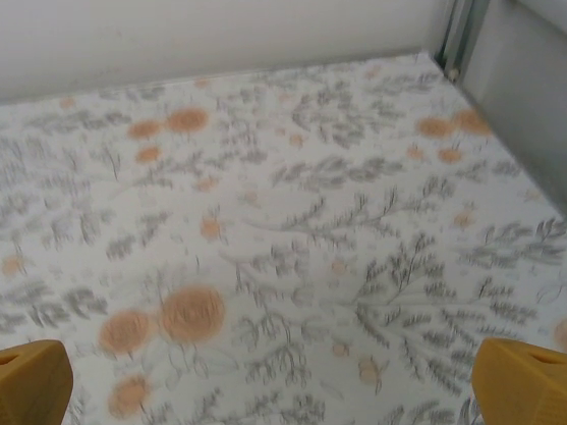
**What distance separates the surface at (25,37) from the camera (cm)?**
41 cm.

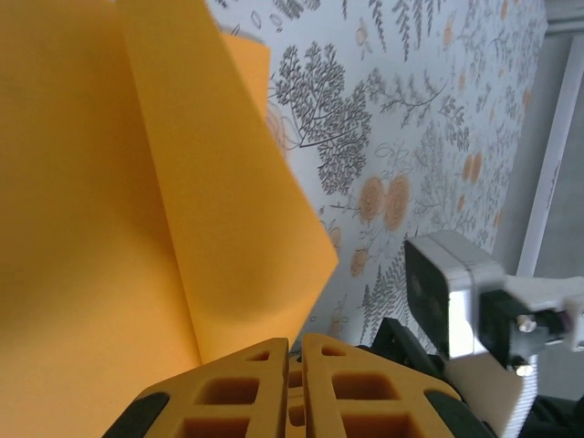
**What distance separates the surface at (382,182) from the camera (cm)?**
23 cm.

